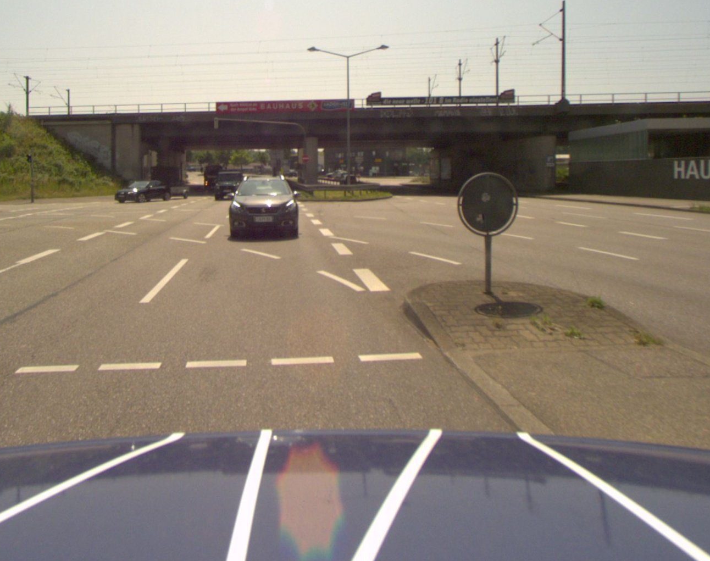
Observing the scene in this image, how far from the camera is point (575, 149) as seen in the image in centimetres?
4129

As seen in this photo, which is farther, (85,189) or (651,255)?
(85,189)

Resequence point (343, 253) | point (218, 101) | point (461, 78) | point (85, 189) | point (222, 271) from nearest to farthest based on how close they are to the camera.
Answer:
point (222, 271), point (343, 253), point (85, 189), point (218, 101), point (461, 78)

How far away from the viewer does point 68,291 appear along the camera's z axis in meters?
7.17

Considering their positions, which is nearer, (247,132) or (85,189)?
(85,189)

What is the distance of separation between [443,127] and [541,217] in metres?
25.6

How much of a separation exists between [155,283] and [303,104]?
120 feet

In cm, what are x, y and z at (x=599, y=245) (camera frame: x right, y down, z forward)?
(545, -91, 1272)

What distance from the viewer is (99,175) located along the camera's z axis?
38.3m

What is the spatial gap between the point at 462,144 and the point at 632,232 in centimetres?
4738

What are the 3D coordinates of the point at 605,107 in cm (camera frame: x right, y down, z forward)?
(1972, -1402, 4245)

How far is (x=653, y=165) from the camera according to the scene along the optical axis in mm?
33769

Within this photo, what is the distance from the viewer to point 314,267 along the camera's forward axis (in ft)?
29.4

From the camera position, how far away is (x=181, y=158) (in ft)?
212

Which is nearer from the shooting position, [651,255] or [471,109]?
[651,255]

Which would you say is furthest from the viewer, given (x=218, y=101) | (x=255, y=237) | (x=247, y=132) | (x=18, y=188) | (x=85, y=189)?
(x=247, y=132)

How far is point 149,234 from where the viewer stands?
13548 millimetres

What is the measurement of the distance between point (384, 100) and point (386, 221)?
26.8 metres

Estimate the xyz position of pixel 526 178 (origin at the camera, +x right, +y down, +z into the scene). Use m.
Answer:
(14.88, -9.24, 47.09)

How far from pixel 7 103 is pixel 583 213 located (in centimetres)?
4462

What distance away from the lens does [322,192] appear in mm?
34016

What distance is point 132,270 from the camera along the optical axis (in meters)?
8.69

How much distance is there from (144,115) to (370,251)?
37622mm
